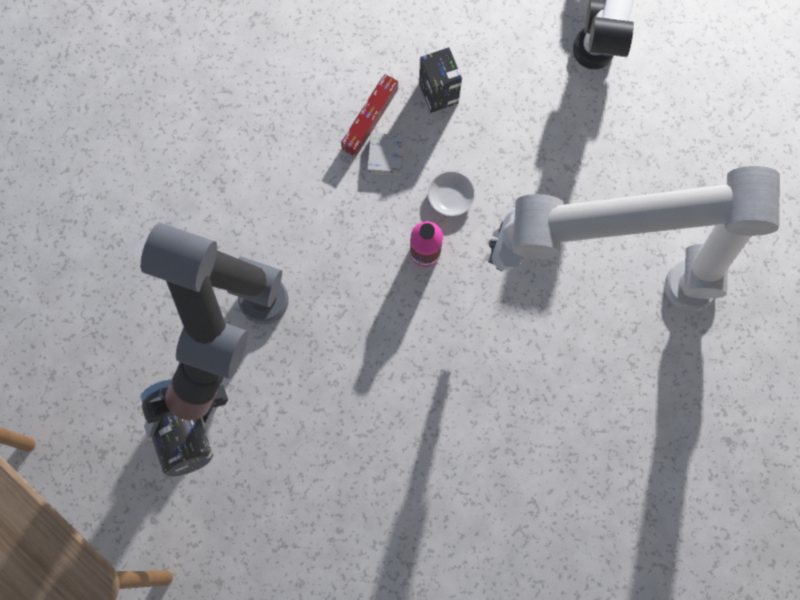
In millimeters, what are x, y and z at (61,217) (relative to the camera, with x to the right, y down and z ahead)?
(-700, -171, 2278)

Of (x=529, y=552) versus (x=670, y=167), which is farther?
(x=670, y=167)

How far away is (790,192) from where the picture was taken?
7.544 feet

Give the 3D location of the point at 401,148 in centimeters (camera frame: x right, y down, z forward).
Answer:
(0.3, -31.5, 228.9)

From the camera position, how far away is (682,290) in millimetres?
2212

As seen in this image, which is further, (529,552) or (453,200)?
(453,200)

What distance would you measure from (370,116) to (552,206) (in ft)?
1.935

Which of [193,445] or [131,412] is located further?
[131,412]

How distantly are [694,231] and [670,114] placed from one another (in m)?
0.262

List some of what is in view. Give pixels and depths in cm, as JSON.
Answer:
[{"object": "bottle", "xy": [425, 244], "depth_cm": 214.1}, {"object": "jar", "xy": [177, 437], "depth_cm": 181.5}]

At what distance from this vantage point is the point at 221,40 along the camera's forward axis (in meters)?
2.374

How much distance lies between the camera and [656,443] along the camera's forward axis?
2.174 metres

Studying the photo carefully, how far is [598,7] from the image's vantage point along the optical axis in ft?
7.216

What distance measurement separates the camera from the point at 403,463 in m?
2.162

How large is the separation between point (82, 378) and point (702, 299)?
1251mm

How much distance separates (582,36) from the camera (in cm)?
234.3

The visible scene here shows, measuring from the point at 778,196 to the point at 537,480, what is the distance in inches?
29.46

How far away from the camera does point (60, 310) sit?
87.84 inches
